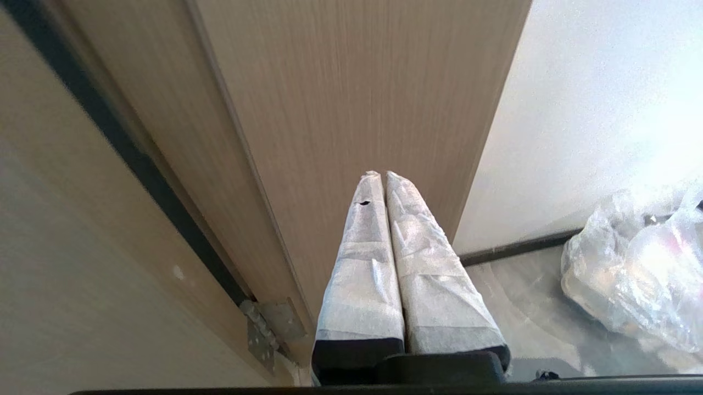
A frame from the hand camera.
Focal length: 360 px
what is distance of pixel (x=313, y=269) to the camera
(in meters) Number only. 0.400
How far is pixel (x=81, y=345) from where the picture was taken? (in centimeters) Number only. 29.9
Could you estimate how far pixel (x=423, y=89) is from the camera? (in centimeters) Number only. 23.8
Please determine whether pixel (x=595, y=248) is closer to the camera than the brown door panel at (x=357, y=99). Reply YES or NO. NO
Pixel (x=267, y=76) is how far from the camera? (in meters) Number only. 0.212
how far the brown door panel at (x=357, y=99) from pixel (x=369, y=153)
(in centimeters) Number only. 5.0
